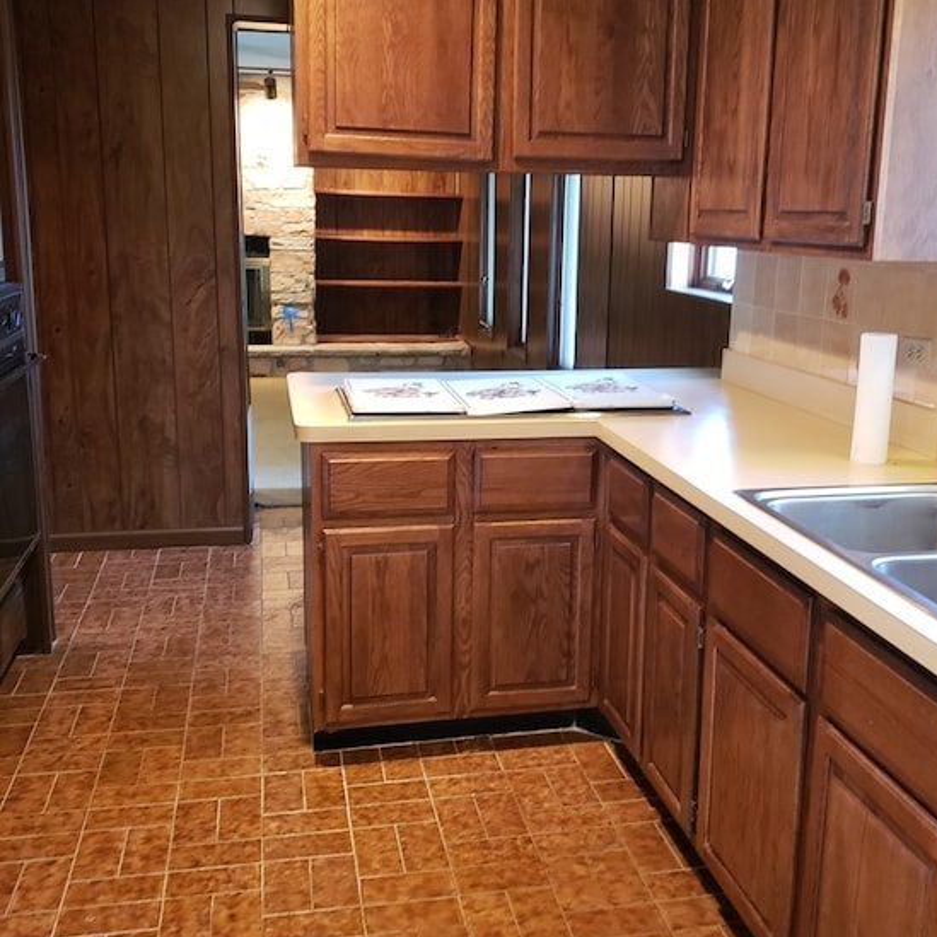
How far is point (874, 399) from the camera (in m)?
2.43
